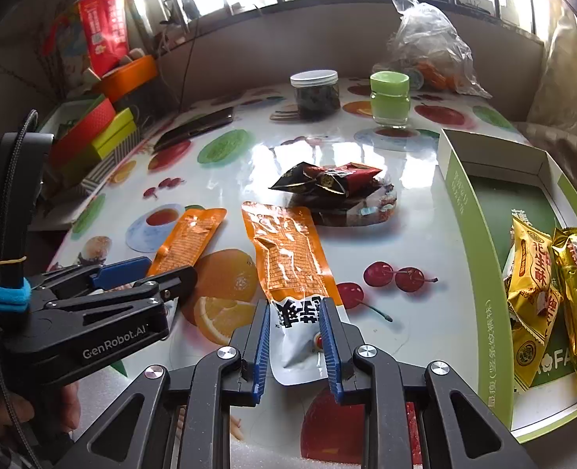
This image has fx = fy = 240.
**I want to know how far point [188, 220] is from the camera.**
0.211 m.

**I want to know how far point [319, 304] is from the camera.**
0.117 m.

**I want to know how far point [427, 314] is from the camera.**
0.119 m.

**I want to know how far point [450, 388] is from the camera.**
0.050 m.

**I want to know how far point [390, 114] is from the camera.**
0.259 m.

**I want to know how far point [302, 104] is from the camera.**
0.324 m.

